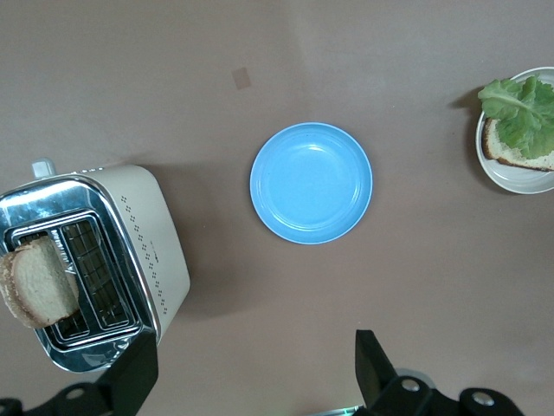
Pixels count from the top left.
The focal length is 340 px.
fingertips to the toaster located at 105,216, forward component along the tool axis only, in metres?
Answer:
About 0.226 m.
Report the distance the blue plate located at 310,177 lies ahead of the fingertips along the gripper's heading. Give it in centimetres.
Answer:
About 40.1 cm.
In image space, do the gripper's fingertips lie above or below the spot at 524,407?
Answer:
Above.
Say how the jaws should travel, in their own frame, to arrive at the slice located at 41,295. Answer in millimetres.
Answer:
262 mm to the left / 52 mm down / 210 mm forward.
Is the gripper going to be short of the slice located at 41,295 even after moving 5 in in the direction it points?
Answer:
Yes.
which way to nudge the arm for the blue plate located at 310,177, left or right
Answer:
Right.
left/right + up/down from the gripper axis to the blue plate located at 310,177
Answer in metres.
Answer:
0.060 m to the right / 0.084 m up.
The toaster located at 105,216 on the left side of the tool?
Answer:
Yes.
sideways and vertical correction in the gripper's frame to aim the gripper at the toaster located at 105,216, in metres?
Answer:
0.192 m to the left / 0.037 m up.
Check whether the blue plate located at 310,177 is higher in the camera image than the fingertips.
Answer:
Yes.
